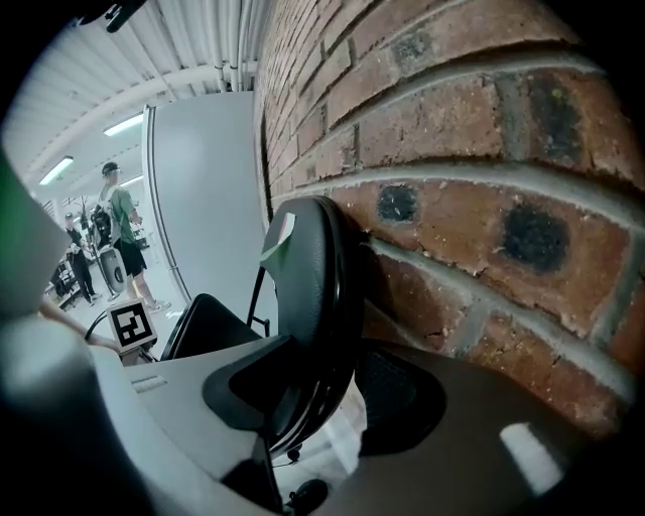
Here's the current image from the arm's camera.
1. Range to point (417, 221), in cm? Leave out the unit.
9.1
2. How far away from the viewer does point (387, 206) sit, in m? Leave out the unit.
0.112
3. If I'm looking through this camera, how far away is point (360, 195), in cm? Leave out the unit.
13.9
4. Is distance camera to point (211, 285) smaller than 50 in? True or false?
True.
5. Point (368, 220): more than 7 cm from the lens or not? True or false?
True.
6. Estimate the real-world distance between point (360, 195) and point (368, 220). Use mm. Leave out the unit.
27
